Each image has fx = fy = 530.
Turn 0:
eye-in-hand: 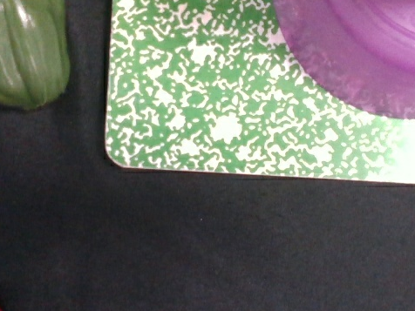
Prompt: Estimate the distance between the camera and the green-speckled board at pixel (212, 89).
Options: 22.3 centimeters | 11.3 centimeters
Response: 22.3 centimeters

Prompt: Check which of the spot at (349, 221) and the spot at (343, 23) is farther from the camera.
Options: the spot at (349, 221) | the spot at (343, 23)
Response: the spot at (349, 221)

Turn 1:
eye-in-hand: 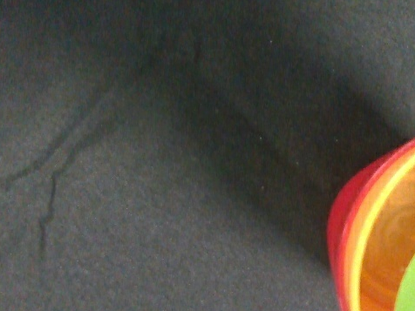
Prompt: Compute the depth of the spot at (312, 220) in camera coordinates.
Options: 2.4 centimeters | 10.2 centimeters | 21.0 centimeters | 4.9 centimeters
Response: 21.0 centimeters

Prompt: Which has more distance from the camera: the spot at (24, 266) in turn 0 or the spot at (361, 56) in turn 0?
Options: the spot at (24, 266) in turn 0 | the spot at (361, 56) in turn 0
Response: the spot at (24, 266) in turn 0

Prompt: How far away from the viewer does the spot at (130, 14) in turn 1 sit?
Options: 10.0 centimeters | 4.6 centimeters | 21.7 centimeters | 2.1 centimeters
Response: 21.7 centimeters

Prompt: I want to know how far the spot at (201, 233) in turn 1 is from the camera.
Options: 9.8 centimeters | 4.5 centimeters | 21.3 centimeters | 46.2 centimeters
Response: 21.3 centimeters

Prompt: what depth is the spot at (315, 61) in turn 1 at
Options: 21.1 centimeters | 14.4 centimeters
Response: 21.1 centimeters

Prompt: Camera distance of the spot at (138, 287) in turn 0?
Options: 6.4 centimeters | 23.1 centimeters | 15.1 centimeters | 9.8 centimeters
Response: 23.1 centimeters

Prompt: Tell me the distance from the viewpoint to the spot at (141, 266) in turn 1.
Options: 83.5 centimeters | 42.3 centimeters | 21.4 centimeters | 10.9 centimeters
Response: 21.4 centimeters

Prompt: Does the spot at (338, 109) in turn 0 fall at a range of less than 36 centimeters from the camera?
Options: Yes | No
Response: Yes

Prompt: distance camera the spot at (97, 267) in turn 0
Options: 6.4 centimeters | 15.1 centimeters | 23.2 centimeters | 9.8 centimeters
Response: 23.2 centimeters

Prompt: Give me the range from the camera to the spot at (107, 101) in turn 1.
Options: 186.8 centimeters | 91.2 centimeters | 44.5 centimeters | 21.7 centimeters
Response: 21.7 centimeters

